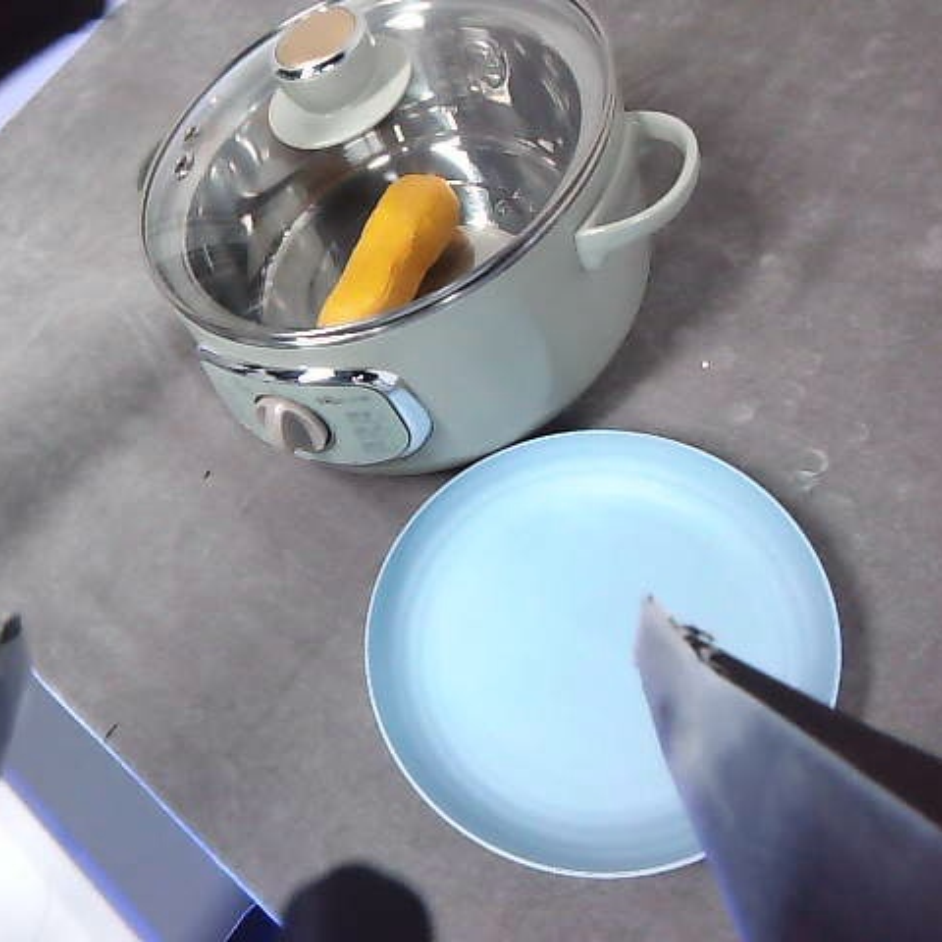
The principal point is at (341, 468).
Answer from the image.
Relative to the gripper's fingertips, what are the x, y and z of the lid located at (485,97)? Camera axes x right, y down, z forward; units centimetres.
(7.9, -22.8, 34.9)

